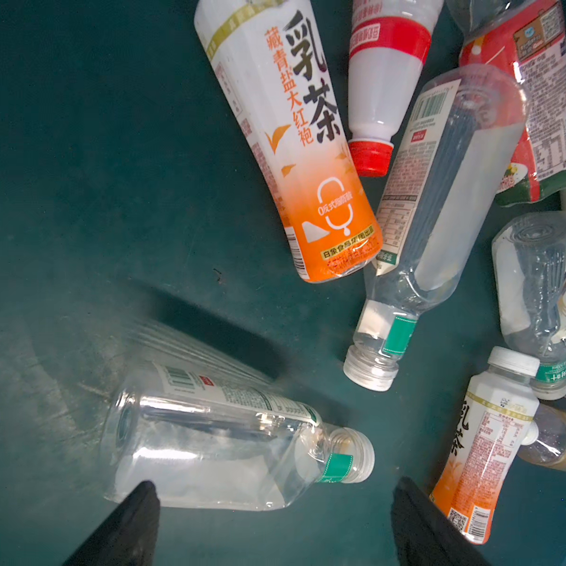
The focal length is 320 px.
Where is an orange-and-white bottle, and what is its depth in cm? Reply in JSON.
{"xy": [259, 38], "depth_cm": 15.0}
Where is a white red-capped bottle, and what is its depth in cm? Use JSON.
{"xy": [391, 24], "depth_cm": 18.1}
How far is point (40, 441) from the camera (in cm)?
19.6
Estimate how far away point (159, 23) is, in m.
0.174
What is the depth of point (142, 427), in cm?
15.3
